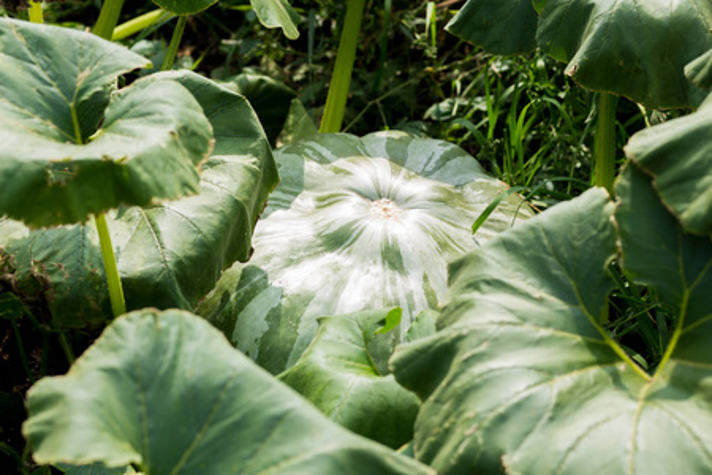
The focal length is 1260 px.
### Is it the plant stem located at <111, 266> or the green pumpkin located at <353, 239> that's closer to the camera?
the plant stem

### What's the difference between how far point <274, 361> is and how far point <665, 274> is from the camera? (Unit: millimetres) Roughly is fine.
253 mm

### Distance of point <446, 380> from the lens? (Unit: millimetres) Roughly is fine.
974 mm

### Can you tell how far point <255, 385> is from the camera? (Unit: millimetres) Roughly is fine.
932 mm

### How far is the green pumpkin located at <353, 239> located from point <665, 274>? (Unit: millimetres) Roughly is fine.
416 mm

